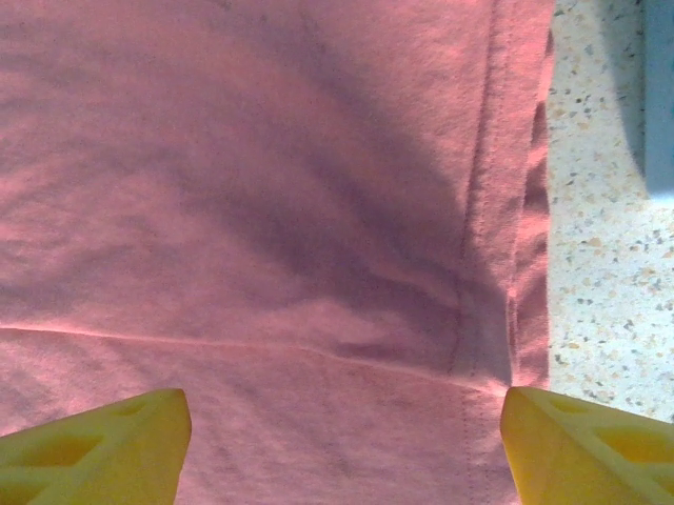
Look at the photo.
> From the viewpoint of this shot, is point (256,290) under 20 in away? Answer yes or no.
yes
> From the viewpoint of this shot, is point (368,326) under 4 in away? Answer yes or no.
no
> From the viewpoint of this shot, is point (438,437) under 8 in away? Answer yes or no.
yes
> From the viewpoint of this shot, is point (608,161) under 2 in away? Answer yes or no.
no
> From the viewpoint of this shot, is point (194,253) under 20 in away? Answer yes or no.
yes
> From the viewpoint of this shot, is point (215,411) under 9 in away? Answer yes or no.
yes
